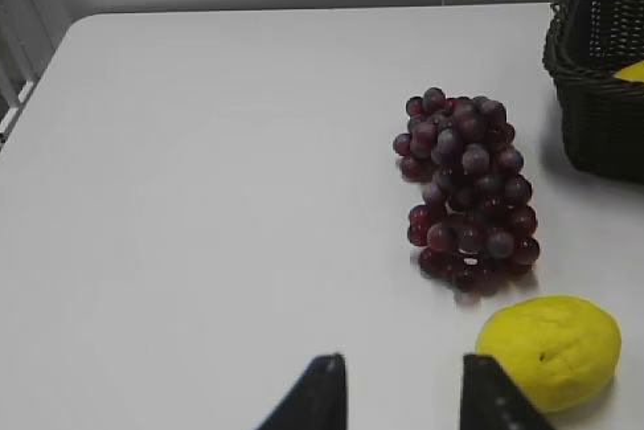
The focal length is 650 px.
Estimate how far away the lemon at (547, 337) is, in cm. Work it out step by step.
Physical size ≈ 6.1 cm
Edges: (513, 304), (604, 390)
Size in the image = √((604 - 513)² + (390 - 304)²) = 125 px
Depth = focal length · physical size / size in the image = 650 · 6.1 / 125 = 31.7 cm
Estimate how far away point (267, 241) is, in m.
0.442
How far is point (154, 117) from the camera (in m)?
0.542
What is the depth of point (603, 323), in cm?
33.0
